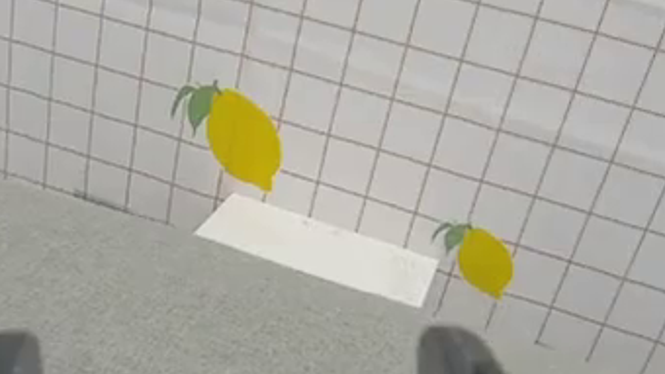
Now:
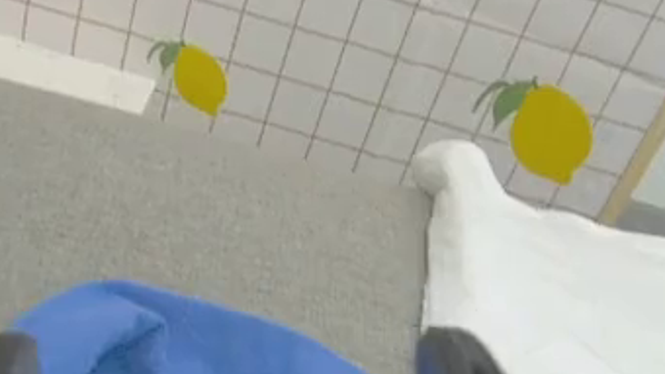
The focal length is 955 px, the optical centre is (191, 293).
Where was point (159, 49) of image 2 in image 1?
[444, 231]
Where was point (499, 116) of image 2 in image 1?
out of view
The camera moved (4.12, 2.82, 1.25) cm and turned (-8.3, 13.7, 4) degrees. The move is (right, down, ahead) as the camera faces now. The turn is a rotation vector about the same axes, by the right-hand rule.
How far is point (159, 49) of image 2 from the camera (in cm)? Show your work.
In image 1: (444, 231)
Lens distortion: small
Without the rotation = (444, 231) rotated by (8.3, -13.7, -4) degrees = (203, 84)
Parallax in x = 203 - 159 = 44 px
Pixels from centre = 203 - 191 = 12 px
Depth = (focal length * move right - pixels from centre * move ahead) / parallax = (955 * 4.12 - 12 * 1.25) / 44 = (3934.6 - 15) / 44 = 3919.6 / 44 = 89.1 cm
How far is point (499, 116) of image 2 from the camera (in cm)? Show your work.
In image 1: out of view, so can't triangulate
Depth ≈ 88.8 cm
